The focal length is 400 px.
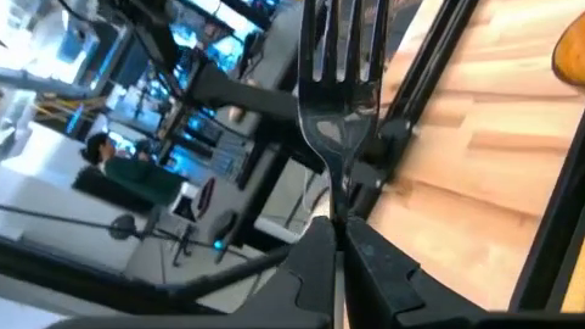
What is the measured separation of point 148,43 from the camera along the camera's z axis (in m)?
0.534

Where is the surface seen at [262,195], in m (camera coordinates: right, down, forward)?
(-0.081, 0.083, 1.062)

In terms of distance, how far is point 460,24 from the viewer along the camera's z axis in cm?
69.8

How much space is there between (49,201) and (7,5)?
215.6 cm

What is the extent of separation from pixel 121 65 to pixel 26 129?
4.440 feet

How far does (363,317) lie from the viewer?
0.078m

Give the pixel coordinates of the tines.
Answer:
(352, 55)

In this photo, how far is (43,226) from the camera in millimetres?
4661

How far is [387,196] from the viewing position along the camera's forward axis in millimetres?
668

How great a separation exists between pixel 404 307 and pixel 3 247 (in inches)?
24.24

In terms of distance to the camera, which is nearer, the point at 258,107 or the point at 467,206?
the point at 467,206

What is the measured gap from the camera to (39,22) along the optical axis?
4.179 meters

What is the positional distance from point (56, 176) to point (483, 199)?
5139 millimetres

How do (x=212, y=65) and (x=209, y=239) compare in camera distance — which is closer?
(x=212, y=65)

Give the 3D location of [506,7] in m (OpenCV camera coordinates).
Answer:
(0.348, -0.254, 0.628)

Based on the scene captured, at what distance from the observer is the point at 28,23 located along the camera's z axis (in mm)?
4059

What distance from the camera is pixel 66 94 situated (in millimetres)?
4334
